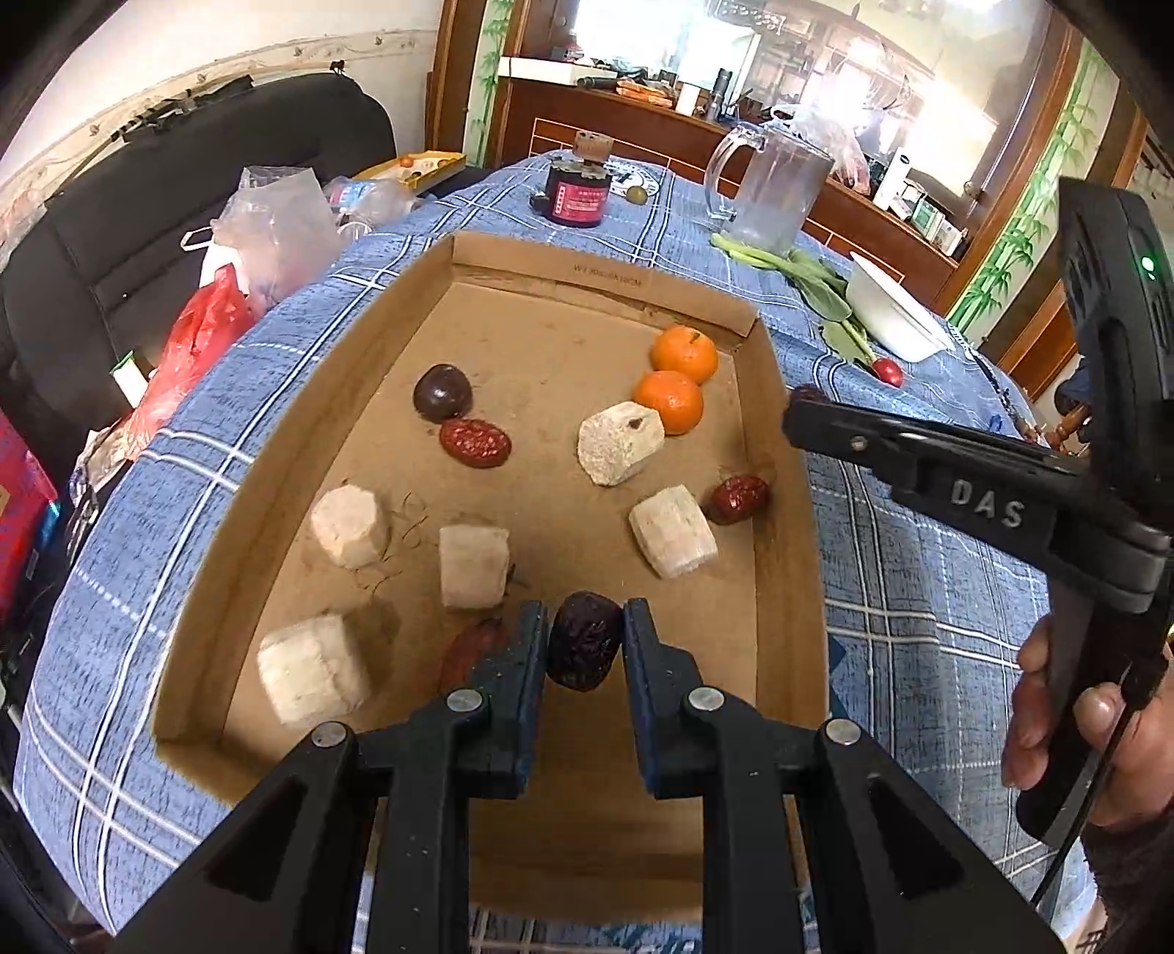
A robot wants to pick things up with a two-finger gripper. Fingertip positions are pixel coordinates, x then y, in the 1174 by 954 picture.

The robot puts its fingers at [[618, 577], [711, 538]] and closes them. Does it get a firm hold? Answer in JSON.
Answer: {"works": true}

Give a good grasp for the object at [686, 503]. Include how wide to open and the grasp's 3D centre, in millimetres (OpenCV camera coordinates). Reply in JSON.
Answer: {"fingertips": [[630, 501], [699, 593]], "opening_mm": 47, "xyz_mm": [31, 21, 178]}

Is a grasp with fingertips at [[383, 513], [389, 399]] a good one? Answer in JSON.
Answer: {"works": false, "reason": "finger_hits_object"}

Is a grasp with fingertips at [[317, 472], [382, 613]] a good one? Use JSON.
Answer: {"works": false, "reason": "blocked"}

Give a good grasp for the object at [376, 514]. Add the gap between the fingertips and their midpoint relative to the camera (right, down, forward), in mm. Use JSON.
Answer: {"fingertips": [[296, 559], [410, 506]], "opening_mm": 50, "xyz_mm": [-87, 14, 153]}

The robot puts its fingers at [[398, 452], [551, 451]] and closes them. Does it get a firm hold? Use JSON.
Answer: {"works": true}

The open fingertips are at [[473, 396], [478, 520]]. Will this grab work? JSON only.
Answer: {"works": false, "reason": "blocked"}

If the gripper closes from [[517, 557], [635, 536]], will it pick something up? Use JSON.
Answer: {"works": false, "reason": "misses"}

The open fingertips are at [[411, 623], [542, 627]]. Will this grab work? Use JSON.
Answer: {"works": false, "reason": "slips"}

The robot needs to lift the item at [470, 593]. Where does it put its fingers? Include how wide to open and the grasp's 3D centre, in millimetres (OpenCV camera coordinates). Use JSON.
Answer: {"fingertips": [[411, 579], [536, 577]], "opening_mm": 45, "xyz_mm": [-39, 30, 153]}

